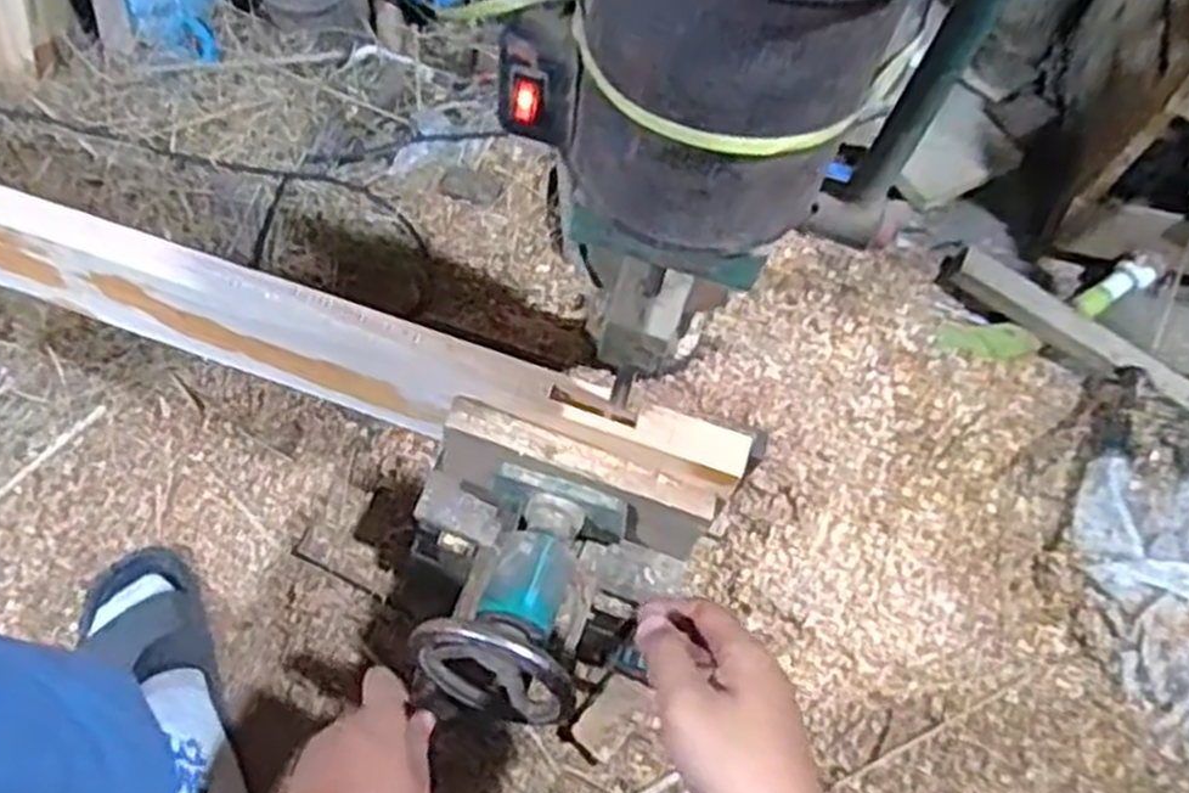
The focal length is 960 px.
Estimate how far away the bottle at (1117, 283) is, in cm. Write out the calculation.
Endpoints: (1074, 309), (1154, 262)
True size: about 10.4 cm
Size in pixels = sqrt((1154 - 1074)^2 + (309 - 262)^2) = 93 px
Distance = focal length * true size / size in pixels = 960 * 10.4 / 93 = 107.4 cm
